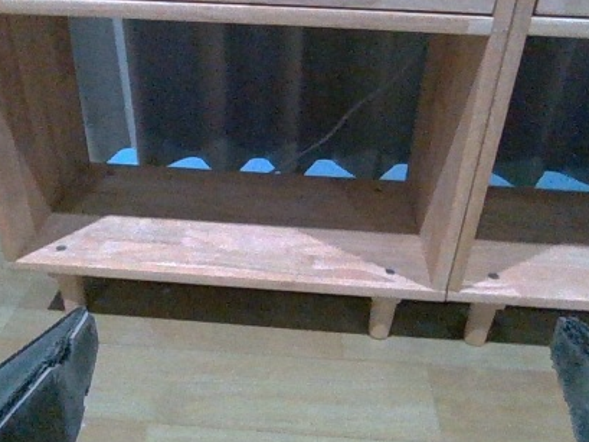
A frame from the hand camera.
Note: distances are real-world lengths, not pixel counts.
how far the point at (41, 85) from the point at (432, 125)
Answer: ~21.1 in
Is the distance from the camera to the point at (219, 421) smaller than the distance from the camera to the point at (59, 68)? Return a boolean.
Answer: true
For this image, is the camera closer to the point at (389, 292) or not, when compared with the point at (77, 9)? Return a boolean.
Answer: false
